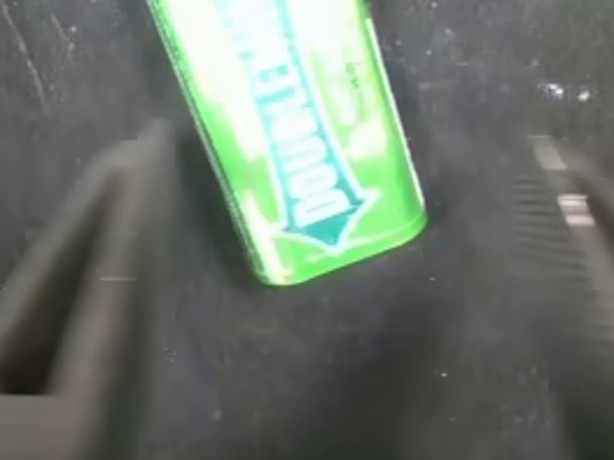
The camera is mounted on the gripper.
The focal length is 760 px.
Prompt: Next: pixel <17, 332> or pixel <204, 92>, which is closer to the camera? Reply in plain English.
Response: Pixel <17, 332> is closest.

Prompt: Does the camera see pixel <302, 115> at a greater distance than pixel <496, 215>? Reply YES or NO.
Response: NO.

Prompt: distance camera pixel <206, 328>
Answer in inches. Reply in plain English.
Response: About 5.6 in from the camera.

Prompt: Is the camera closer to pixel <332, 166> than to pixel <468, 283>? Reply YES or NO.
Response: YES.

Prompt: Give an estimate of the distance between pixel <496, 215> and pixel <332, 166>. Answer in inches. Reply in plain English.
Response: I get 1.6 in.

